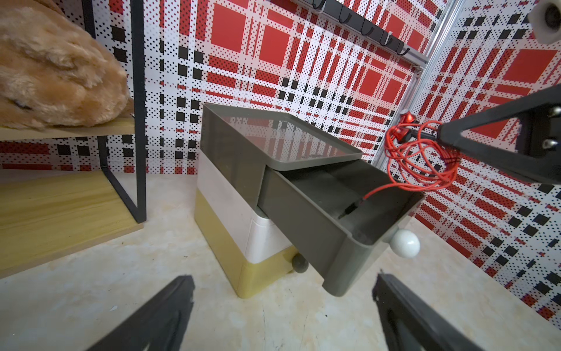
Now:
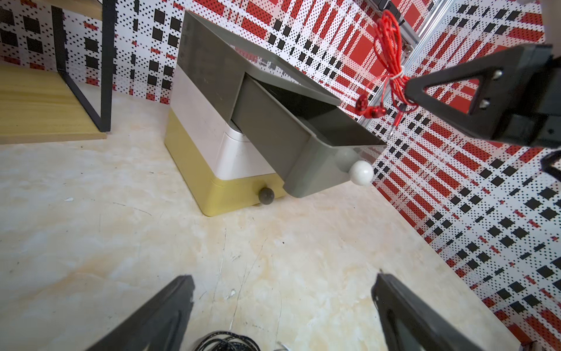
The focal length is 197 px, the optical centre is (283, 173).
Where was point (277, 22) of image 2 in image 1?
[284, 80]
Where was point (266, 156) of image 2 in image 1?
[299, 248]
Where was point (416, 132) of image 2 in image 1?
hidden
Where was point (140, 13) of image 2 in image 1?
[165, 104]
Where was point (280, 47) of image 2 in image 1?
[291, 100]
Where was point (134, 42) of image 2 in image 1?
[161, 128]
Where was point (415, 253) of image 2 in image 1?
[481, 296]
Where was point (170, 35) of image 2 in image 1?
[191, 114]
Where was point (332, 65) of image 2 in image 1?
[343, 102]
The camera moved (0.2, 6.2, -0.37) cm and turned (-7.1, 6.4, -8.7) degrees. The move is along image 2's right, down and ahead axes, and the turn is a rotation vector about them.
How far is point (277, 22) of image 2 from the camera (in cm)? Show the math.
Match in image 1: (284, 80)
Lens distortion: small, but non-square pixels can throw off triangulation
Depth by eye ≈ 52.5 cm
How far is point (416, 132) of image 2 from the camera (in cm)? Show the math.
Match in image 1: hidden, so can't triangulate
Depth by eye ≈ 72.0 cm
